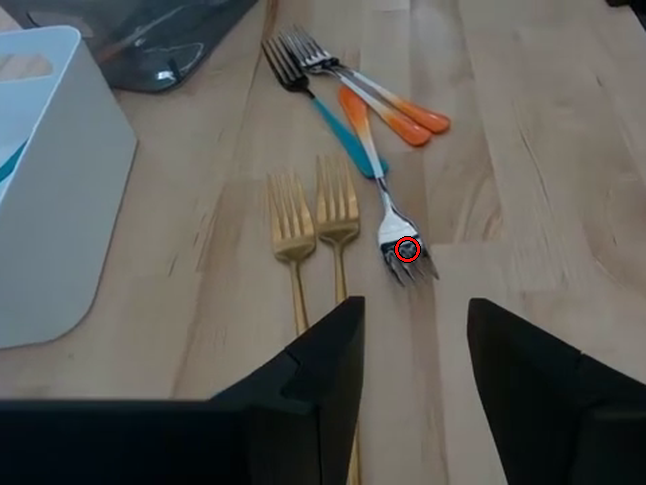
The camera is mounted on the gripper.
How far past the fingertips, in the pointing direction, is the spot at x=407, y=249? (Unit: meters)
0.147 m.

